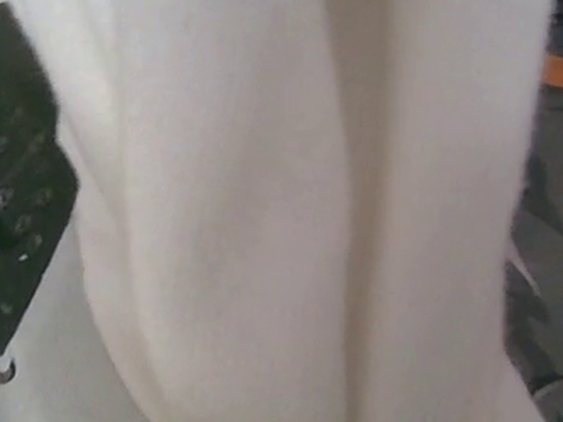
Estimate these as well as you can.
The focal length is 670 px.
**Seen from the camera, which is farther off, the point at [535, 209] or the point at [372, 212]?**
The point at [535, 209].

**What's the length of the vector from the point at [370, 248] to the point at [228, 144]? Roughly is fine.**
2 cm.

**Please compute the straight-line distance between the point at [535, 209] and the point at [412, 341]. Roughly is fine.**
10 cm.

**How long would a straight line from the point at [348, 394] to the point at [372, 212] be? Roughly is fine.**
2 cm.

